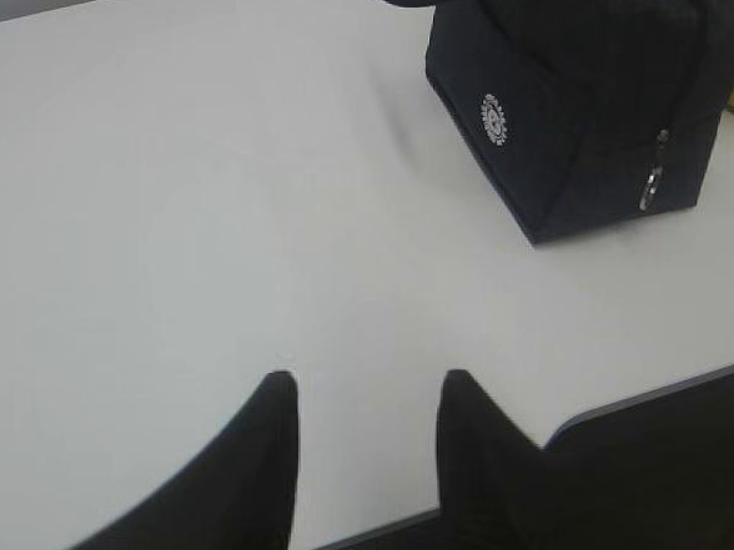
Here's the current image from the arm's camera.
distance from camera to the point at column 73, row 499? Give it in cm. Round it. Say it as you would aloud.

Thirty-four centimetres.

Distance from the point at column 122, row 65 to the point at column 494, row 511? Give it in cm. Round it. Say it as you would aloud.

Fifty-eight centimetres.

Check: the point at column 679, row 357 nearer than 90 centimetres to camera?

Yep.

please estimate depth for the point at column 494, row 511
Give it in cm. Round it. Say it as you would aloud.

Eight centimetres.

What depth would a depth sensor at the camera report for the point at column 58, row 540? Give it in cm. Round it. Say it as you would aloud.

Thirty-three centimetres.

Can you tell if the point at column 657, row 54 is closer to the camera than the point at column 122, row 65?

Yep.

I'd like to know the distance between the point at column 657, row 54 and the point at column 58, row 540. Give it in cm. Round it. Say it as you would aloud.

Forty centimetres.

